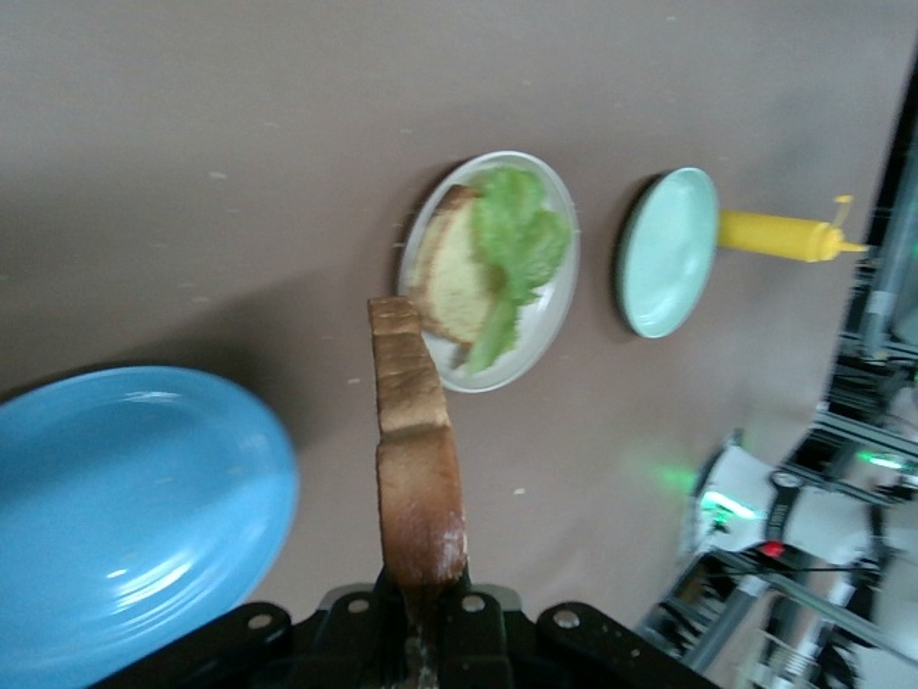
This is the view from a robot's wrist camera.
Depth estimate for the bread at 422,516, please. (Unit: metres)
0.124 m
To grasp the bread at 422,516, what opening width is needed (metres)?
0.019 m
